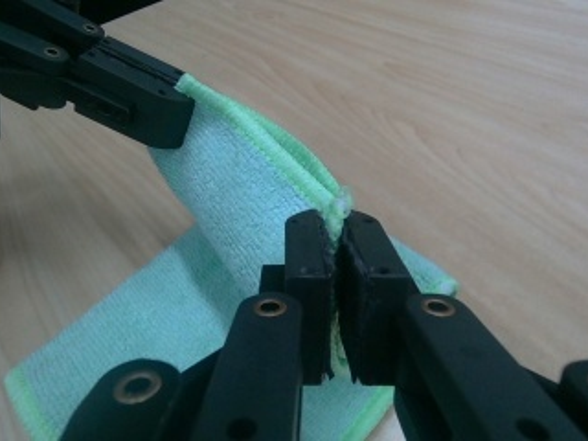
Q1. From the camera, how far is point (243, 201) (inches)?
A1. About 4.5 inches

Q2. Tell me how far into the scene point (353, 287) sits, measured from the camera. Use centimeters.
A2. About 8.1 centimeters

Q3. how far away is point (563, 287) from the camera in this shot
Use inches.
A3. About 6.5 inches

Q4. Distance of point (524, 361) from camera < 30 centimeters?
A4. Yes

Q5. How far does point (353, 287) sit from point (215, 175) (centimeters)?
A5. About 6.6 centimeters

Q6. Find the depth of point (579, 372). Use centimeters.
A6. About 5.4 centimeters

